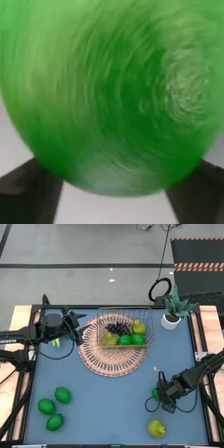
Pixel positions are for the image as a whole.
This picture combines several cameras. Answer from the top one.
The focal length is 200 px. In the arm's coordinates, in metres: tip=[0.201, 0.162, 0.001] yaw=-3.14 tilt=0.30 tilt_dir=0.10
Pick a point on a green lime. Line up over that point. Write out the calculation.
Green lime: at (115, 93)
Spot straight below the gripper: (110, 145)
Offset right in the picture ≈ 0.008 m
Offset up in the picture ≈ 0.041 m
Picture right, in the arm's axes = (cos(yaw), sin(yaw)) = (cos(-3.14), sin(-3.14)) = (-1.000, -0.002)
Picture up, in the arm's axes = (-sin(yaw), cos(yaw)) = (0.002, -1.000)
Move = offset right · picture right + offset up · picture up = 0.008 · (-1.000, -0.002) + 0.041 · (0.002, -1.000) = (-0.008, -0.041) m
New position = tip + move = (0.201, 0.162) + (-0.008, -0.041) = (0.193, 0.121) m
Length of the move = √((-0.008)² + (-0.041)²) = 0.042 m
Lined up already (within 0.02 m)? 0.042 ≥ 0.02, so no
